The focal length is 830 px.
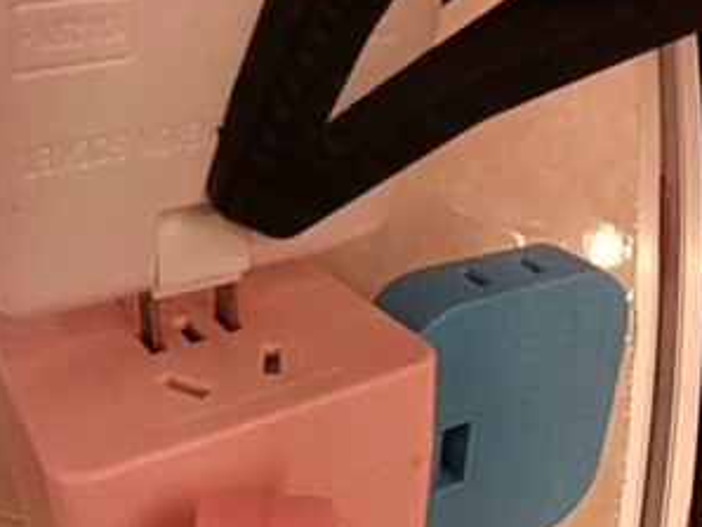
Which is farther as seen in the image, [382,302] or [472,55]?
[382,302]

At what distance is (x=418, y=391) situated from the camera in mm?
118

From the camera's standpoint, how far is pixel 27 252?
0.316 ft

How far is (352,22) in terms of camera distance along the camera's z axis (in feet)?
0.307

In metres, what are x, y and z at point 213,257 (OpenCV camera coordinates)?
(-0.019, -0.001, 0.113)

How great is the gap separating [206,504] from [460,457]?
70 mm

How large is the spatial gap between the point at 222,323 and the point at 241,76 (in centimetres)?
4.3

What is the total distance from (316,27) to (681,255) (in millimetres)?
177

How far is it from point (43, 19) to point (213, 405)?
5.4 centimetres

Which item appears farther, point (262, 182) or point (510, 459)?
point (510, 459)

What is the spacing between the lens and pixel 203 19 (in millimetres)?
92

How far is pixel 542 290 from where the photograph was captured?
0.146m

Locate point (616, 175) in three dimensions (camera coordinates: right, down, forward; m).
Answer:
(0.078, -0.027, 0.236)

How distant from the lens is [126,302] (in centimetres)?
13.1

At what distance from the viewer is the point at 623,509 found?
20.1 cm

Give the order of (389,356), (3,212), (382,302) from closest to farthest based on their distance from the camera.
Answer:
1. (3,212)
2. (389,356)
3. (382,302)

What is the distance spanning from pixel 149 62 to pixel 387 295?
0.069 metres

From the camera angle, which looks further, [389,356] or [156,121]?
[389,356]

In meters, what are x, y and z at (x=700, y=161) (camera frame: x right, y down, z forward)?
(0.111, -0.034, 0.250)

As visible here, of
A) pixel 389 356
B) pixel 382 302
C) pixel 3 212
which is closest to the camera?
pixel 3 212

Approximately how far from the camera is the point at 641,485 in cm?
20.6

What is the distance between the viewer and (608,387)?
0.161m

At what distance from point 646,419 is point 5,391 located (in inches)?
6.51
